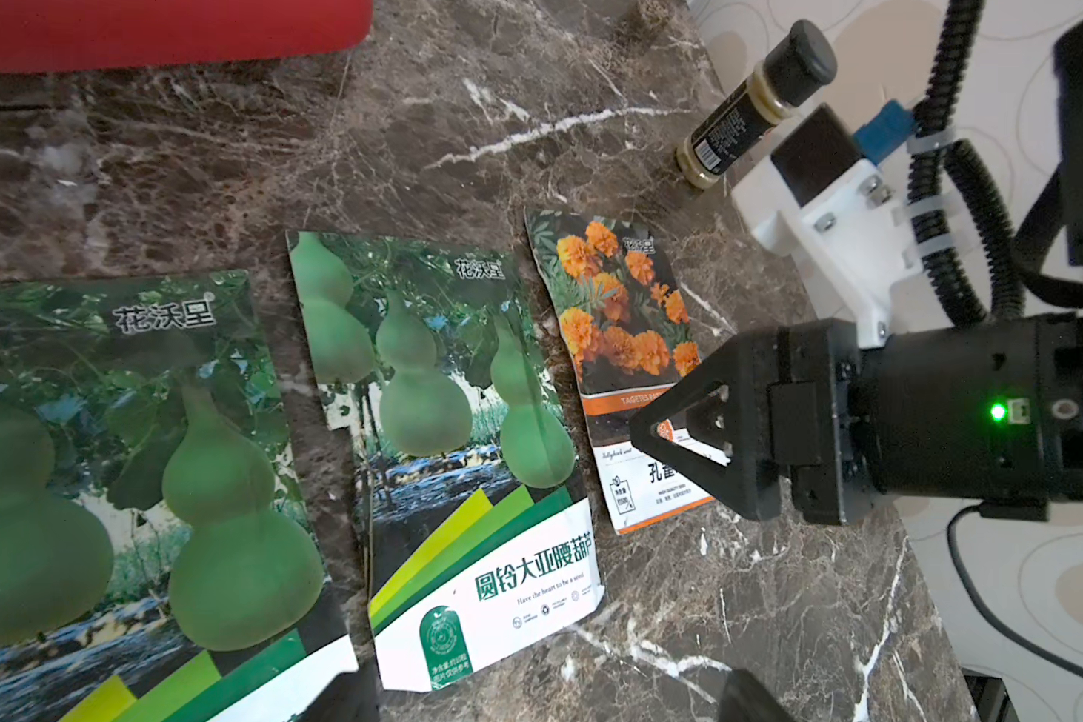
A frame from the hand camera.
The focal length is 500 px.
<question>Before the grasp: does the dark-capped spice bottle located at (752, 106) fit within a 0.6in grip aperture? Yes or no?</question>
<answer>no</answer>
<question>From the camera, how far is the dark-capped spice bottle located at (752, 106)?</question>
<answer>About 0.333m.</answer>
